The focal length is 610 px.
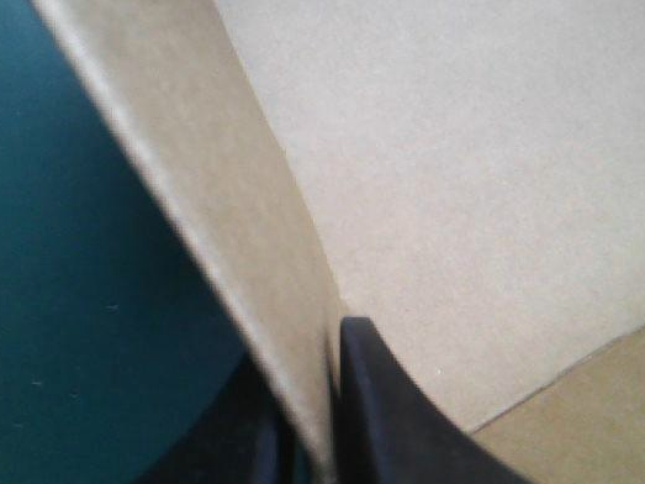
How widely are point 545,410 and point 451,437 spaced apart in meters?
0.14

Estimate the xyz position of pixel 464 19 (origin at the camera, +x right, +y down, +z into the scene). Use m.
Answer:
(0.041, -0.065, 0.176)

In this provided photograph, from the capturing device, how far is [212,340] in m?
0.18

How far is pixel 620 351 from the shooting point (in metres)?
0.21

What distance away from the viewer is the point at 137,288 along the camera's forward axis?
0.571 ft

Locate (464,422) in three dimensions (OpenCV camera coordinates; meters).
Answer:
(0.048, 0.061, 0.211)

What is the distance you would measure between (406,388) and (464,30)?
0.12m

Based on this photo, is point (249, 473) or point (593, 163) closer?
point (249, 473)

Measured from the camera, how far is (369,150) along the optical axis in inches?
7.08

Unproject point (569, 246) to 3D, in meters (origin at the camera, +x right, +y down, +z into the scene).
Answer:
(0.081, 0.001, 0.203)

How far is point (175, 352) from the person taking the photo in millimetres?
182

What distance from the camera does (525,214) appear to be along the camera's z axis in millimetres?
197

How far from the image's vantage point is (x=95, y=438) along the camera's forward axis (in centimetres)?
18.3

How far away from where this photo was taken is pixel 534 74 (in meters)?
0.18

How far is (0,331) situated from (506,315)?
15.3 cm

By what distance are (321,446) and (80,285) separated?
0.11 metres

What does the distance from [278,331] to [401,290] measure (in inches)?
4.36

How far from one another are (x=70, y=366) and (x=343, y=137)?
0.334 feet

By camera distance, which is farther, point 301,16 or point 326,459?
point 301,16

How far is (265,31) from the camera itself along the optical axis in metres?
0.17
